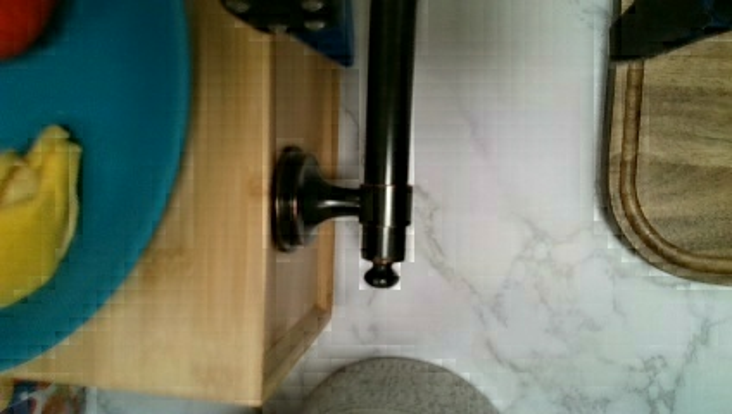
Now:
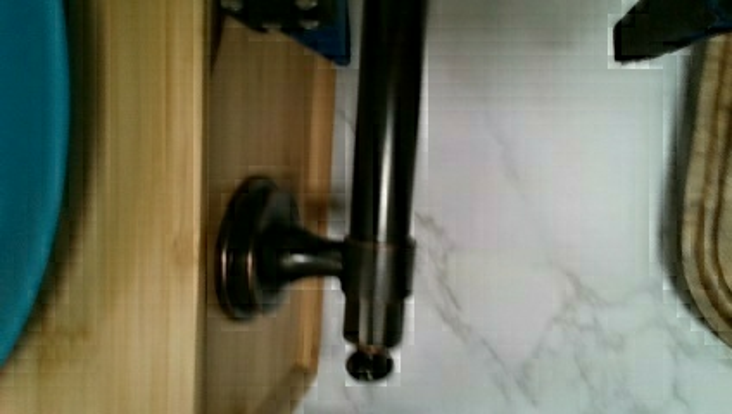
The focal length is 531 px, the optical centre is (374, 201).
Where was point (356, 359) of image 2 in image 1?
[372, 273]
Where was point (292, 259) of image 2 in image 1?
[324, 203]
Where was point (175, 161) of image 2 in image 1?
[249, 123]
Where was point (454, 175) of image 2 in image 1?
[435, 149]
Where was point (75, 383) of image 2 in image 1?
[174, 290]
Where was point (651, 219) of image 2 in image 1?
[586, 174]
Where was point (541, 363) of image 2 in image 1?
[510, 293]
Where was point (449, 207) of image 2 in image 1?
[432, 175]
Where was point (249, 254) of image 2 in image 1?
[294, 199]
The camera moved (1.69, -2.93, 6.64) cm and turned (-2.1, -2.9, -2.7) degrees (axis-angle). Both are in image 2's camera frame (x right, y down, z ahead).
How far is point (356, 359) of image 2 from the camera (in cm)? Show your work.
In image 1: (372, 273)
Lens distortion: small
Without the rotation = (372, 273) rotated by (2.1, 2.9, 2.7) degrees = (396, 254)
Disparity in y = 254 - 359 = -105 px
Pixels from centre = 254 - 201 = 53 px
Depth = (focal length * move down - pixels from centre * move ahead) / disparity = (531 * (-2.93) - 53 * 6.64) / (-105) = (-1555.83 - 351.92) / (-105) = -1907.75 / (-105) = 18.2 cm
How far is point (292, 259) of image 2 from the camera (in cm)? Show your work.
In image 1: (324, 203)
Lens distortion: small
Without the rotation = (324, 203) rotated by (2.1, 2.9, 2.7) degrees = (351, 182)
Disparity in y = 182 - 259 = -77 px
Pixels from centre = 182 - 201 = -19 px
Depth = (focal length * move down - pixels from centre * move ahead) / disparity = (531 * (-2.93) - (-19) * 6.64) / (-77) = (-1555.83 - (-126.16)) / (-77) = -1429.67 / (-77) = 18.6 cm
